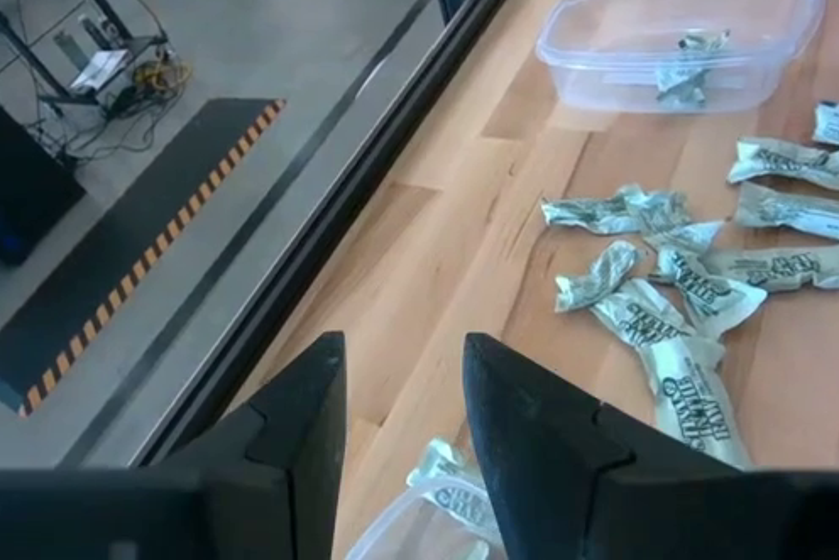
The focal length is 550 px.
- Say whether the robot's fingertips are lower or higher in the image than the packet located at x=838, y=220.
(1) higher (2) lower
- (2) lower
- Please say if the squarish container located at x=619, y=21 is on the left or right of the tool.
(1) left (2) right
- (2) right
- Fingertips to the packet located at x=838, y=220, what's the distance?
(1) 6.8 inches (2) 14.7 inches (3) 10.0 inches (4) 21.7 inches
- (3) 10.0 inches
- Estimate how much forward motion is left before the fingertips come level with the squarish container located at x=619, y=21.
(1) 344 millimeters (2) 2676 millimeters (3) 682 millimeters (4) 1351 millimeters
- (1) 344 millimeters
